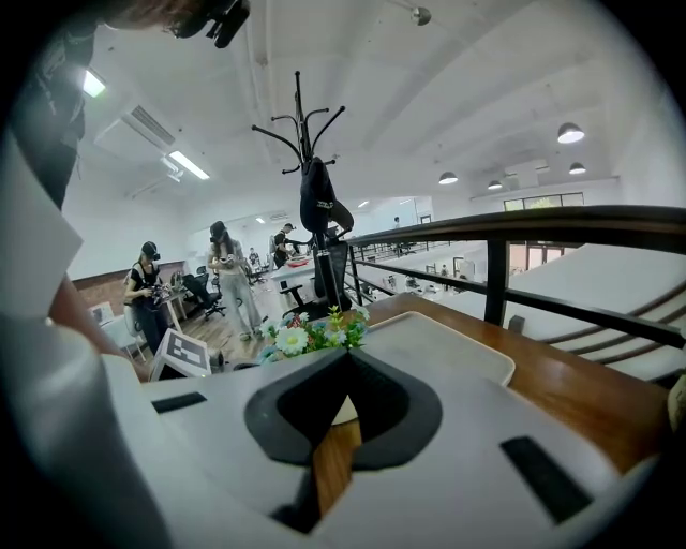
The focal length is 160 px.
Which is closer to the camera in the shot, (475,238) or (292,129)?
(475,238)

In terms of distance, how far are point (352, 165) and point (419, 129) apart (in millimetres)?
1822

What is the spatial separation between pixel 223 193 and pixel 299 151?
4.245m

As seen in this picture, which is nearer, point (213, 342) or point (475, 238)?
point (475, 238)

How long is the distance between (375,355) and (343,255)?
1.118 meters

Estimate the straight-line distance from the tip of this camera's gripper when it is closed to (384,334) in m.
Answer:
0.332

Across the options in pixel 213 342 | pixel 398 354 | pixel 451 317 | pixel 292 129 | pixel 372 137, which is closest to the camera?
pixel 398 354

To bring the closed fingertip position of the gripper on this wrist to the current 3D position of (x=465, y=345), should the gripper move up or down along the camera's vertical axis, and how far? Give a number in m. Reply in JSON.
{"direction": "down", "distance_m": 0.106}

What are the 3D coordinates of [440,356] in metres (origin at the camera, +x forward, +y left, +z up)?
(0.276, -0.184, -0.173)

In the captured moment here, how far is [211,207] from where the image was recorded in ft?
10.888

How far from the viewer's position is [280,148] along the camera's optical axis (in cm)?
293.8

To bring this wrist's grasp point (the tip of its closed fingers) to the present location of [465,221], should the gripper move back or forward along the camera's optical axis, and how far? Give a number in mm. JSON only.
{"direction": "forward", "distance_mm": 326}

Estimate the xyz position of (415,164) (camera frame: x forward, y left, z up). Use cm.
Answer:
(386.2, -187.6, 293.7)

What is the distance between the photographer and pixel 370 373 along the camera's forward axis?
0.080 m

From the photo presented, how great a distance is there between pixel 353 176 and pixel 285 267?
2.884 metres

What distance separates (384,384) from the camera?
0.232ft

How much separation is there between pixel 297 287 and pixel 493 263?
1.516 meters

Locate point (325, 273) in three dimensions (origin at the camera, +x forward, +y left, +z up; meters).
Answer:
(0.639, 0.090, -0.016)

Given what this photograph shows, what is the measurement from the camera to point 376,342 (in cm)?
37.3

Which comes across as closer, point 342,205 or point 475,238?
point 475,238

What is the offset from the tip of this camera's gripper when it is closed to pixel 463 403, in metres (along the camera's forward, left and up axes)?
(0.061, -0.178, -0.146)

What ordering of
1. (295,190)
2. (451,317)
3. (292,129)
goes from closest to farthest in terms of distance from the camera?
(451,317), (292,129), (295,190)

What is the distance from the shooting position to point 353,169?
3663 mm

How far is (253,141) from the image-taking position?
8.055 feet

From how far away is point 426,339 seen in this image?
33.8cm

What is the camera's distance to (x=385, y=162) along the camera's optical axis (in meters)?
3.711

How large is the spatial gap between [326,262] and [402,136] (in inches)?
165.19
